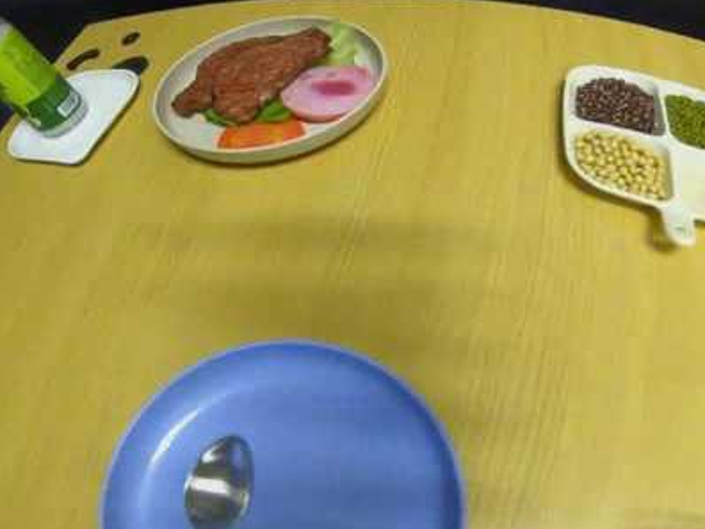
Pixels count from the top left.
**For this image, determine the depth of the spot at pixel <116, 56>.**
Approx. 0.639 m

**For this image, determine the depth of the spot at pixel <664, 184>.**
Approx. 0.361 m

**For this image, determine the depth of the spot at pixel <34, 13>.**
Approx. 0.715 m

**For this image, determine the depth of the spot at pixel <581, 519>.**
Approx. 0.261 m

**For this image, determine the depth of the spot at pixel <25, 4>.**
Approx. 0.695 m

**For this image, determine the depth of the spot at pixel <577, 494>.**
Approx. 0.270 m

